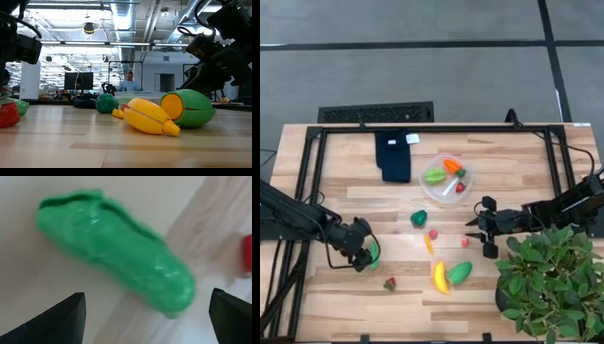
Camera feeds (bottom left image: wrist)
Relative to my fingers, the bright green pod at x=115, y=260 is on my left.
